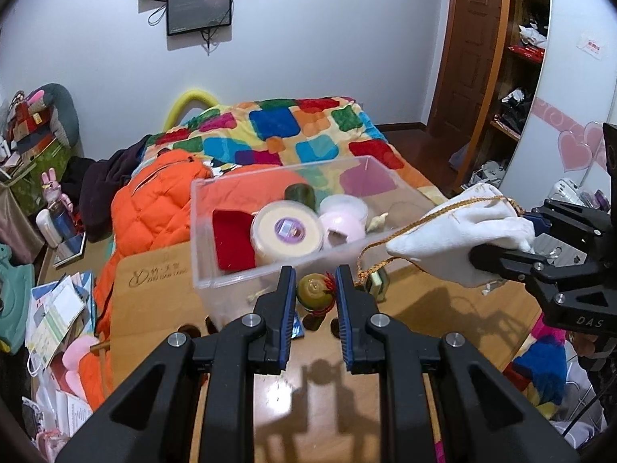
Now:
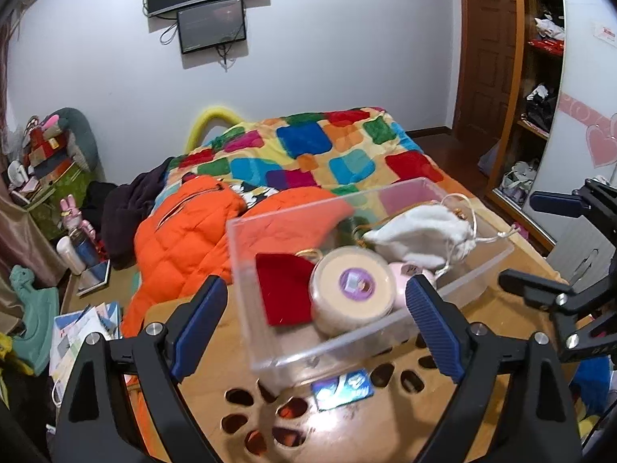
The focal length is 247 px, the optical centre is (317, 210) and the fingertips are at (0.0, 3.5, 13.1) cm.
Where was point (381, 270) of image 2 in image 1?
[311, 221]
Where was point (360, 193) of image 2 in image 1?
[319, 173]
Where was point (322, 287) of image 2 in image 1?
[260, 231]
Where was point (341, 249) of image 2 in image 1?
[278, 202]
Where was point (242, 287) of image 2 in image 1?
[198, 236]
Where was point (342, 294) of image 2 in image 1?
[276, 237]
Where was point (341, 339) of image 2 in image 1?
[269, 267]
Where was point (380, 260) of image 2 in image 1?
[312, 213]
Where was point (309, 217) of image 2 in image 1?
[264, 185]
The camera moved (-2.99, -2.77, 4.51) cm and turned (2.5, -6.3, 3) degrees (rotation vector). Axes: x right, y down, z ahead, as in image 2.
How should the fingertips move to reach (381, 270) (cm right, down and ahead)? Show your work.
Match in image 1: (311, 221)
Lens distortion: small
Corrected for the turn = (311, 221) rotated by (-2.5, 6.3, -3) degrees = (339, 231)
Disparity in x = 339 - 381 = -42 px
Pixels from centre = 339 - 317 = 22 px
Depth = (focal length * move right - pixels from centre * move ahead) / disparity = (247 * (-2.99) - 22 * 4.51) / (-42) = (-738.53 - 99.22) / (-42) = -837.75 / (-42) = 19.9 cm
Right of the camera: about 5.4 cm
Down from the camera: about 5.0 cm
Offset = (right, down, depth) - fingertips = (5.4, 5.0, 19.9) - (0.0, 3.5, 13.1) = (5.4, 1.5, 6.8) cm
Is that point where the fingertips would close? no
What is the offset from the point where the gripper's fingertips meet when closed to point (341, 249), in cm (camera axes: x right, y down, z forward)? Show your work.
Match in image 1: (278, 202)
Lens distortion: small
Corrected for the turn = (278, 202) rotated by (-2.5, 6.3, -3) degrees = (305, 214)
Disparity in x = 305 - 341 = -36 px
Pixels from centre = 305 - 317 = -12 px
Depth = (focal length * move right - pixels from centre * move ahead) / disparity = (247 * (-2.99) - (-12) * 4.51) / (-36) = (-738.53 - (-54.12)) / (-36) = -684.41 / (-36) = 19.0 cm
Right of the camera = (x - centre x) * depth / focal length = (341 - 317) * 19.0 / 247 = 1.8 cm
Down from the camera = (y - centre y) * depth / focal length = (249 - 210) * 19.0 / 247 = 3.0 cm
Offset = (right, down, depth) - fingertips = (1.8, 3.0, 19.0) - (0.0, 3.5, 13.1) = (1.8, -0.5, 5.9) cm
Is that point where the fingertips would close? no
